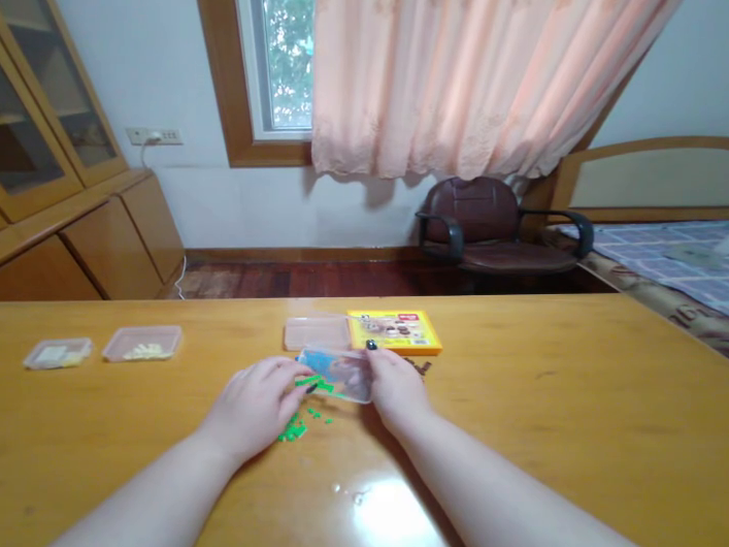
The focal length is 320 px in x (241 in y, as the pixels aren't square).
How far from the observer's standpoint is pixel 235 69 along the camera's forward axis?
1.200 meters

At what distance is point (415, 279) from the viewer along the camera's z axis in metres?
1.765

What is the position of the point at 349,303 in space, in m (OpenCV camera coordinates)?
(-0.028, 0.070, 0.574)

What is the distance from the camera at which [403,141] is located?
1.408 meters

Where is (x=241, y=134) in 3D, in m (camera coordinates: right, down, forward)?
(-0.544, -0.816, 1.365)

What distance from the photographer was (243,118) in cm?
132.2

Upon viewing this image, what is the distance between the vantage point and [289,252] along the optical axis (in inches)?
75.11

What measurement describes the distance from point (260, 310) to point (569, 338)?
19.05 inches

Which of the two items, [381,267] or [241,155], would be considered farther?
[381,267]

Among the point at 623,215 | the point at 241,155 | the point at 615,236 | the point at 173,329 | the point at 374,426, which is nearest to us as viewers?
the point at 374,426

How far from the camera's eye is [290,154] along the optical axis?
148.1cm

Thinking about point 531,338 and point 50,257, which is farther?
point 50,257

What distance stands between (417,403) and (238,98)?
62.05 inches

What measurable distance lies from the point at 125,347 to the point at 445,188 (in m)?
1.557

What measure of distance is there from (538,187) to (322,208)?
40.92 inches

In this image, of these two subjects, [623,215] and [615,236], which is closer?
[615,236]

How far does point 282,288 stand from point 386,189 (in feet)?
2.816

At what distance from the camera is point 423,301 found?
59.9 centimetres

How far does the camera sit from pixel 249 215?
1718 mm

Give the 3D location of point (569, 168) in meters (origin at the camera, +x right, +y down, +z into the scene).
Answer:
(0.872, -0.610, 1.609)

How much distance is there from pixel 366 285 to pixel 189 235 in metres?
1.088

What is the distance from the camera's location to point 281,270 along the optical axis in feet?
5.942

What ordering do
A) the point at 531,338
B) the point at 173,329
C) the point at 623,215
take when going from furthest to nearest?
the point at 623,215 → the point at 531,338 → the point at 173,329
